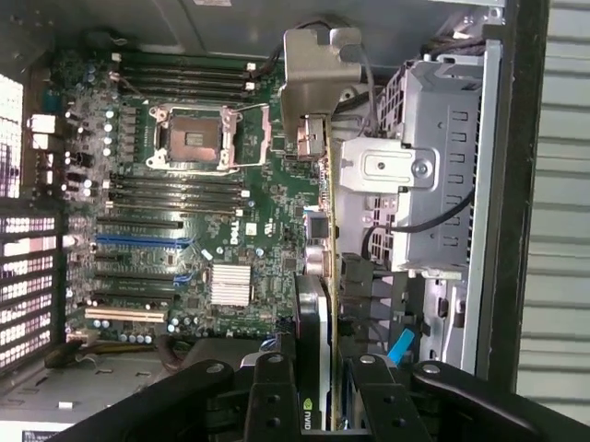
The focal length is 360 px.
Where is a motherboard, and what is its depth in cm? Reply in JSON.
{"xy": [189, 192], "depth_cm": 40.0}
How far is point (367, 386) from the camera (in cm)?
9.2
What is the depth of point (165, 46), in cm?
39.0
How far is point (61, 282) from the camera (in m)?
0.40
